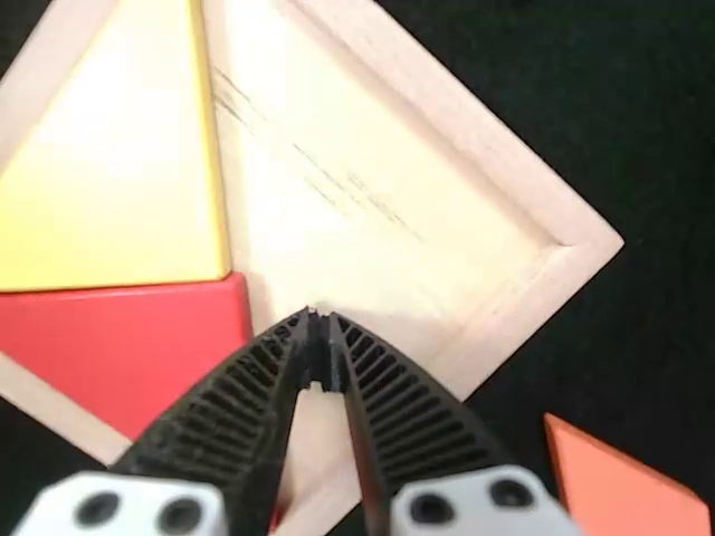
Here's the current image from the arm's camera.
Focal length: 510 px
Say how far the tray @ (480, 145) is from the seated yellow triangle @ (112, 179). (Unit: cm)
8.0
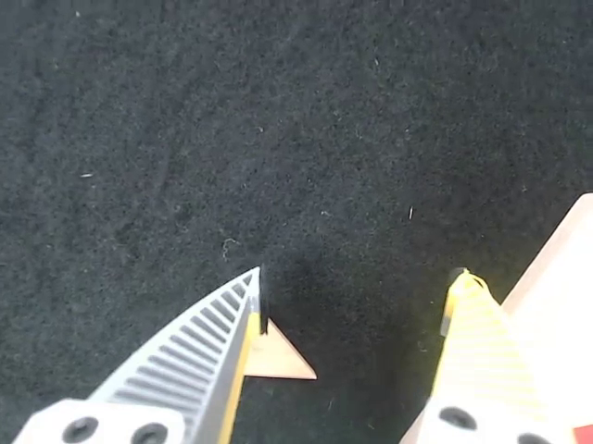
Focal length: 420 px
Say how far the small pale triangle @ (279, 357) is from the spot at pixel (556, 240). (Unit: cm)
11.2
